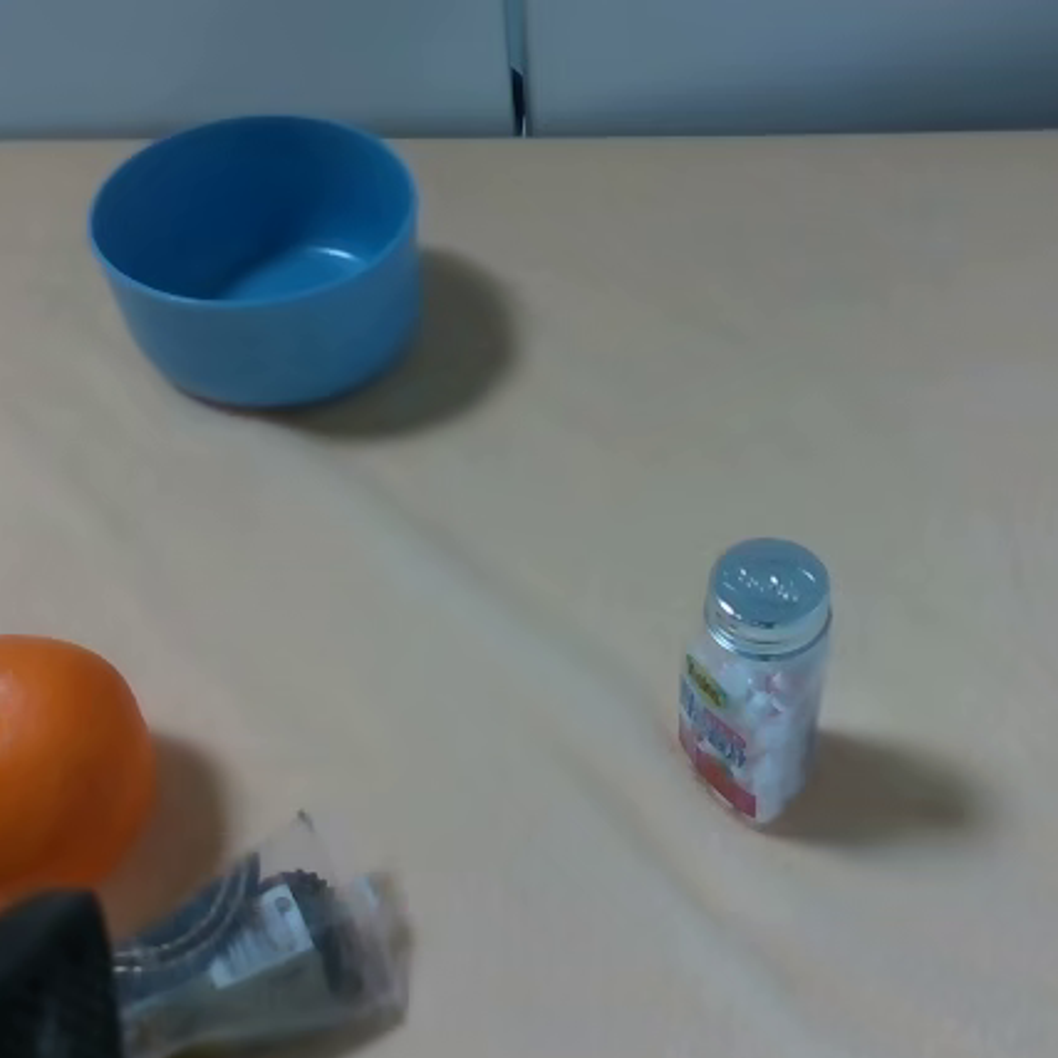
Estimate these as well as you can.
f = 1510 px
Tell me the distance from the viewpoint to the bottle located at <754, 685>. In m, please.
Roughly 0.392 m.
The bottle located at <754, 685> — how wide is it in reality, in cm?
Maybe 3.7 cm.
